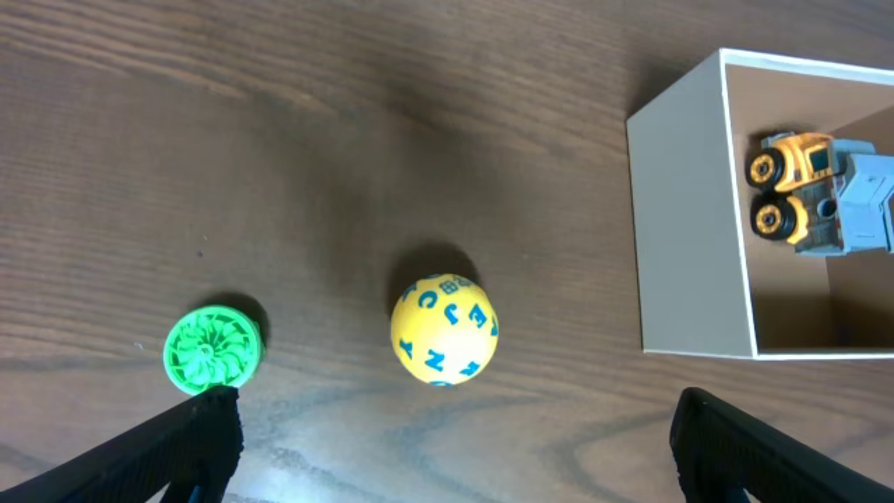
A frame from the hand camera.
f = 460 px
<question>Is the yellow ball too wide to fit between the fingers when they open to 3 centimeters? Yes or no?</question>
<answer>yes</answer>
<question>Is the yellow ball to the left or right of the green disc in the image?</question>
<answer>right</answer>
